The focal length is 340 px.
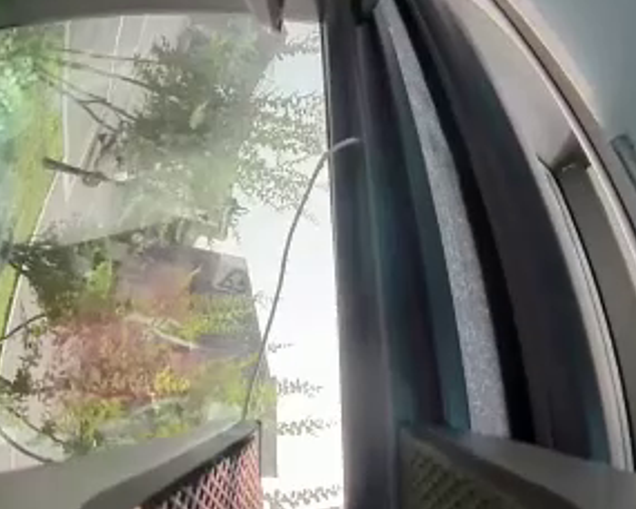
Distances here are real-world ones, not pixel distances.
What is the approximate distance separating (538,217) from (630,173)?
0.708m

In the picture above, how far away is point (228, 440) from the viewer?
0.277 ft

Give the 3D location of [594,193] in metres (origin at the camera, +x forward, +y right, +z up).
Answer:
(0.641, 0.630, 0.144)

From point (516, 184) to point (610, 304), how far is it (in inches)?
25.58

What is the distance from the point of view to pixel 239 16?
368mm

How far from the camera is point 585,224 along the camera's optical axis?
637mm

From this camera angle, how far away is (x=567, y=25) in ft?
1.286

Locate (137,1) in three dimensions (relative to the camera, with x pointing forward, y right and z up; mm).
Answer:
(332, -220, 308)

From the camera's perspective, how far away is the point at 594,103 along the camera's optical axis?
520mm

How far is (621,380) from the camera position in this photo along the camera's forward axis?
0.490 m

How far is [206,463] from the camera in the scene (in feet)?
0.235

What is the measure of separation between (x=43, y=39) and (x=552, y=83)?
22.08 inches

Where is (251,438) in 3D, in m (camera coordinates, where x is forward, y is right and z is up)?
(0.092, -0.020, -0.054)

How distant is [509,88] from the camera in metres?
0.521

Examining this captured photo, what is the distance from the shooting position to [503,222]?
0.141 meters
